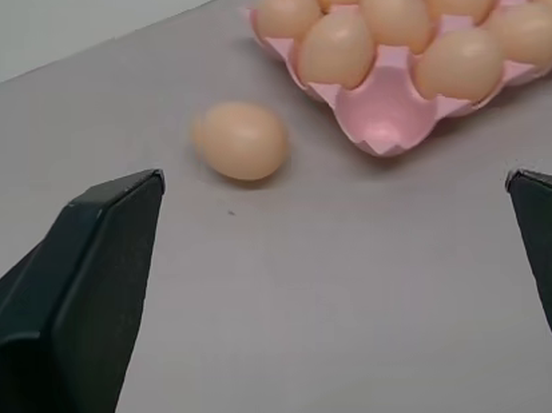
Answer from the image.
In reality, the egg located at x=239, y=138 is 1.8in wide.
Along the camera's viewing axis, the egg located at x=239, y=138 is 9.4in out.
